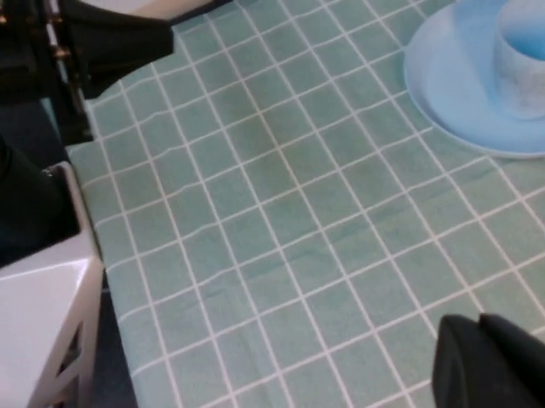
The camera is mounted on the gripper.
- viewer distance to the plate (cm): 48.1
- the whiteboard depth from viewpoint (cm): can't see any whiteboard
